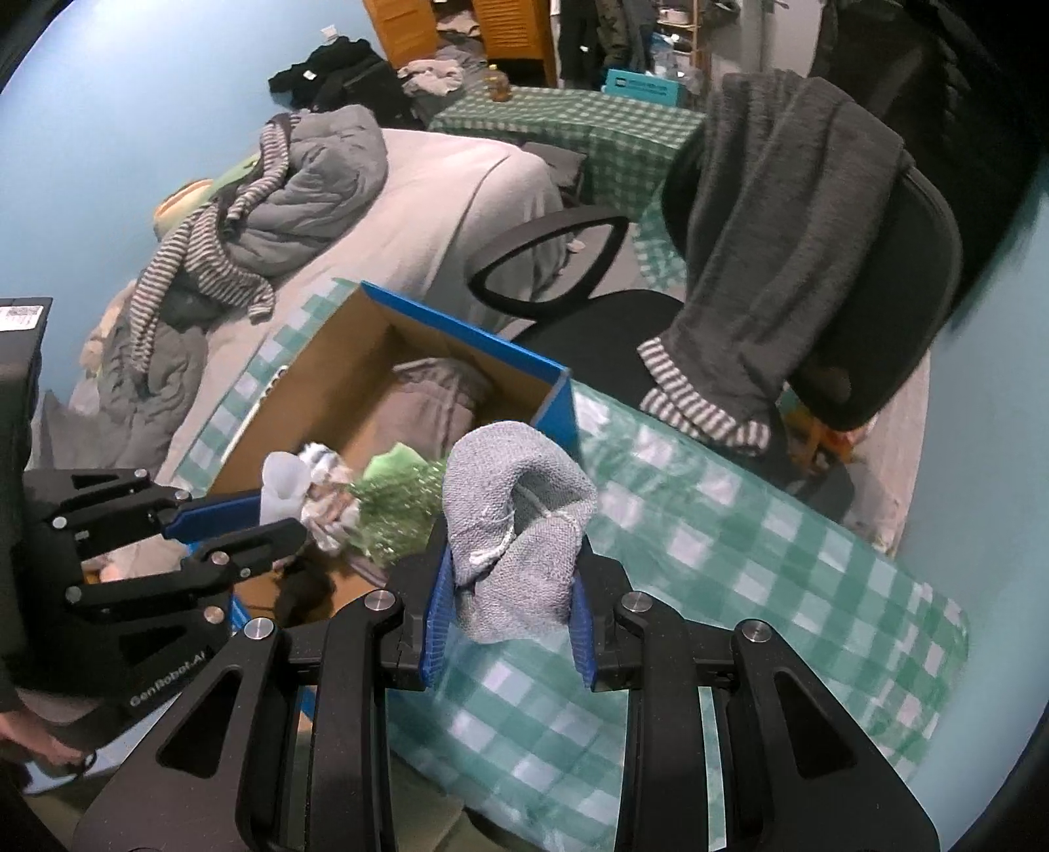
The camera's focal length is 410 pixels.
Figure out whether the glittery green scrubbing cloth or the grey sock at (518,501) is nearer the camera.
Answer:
the grey sock
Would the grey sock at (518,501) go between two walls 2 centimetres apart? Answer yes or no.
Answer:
no
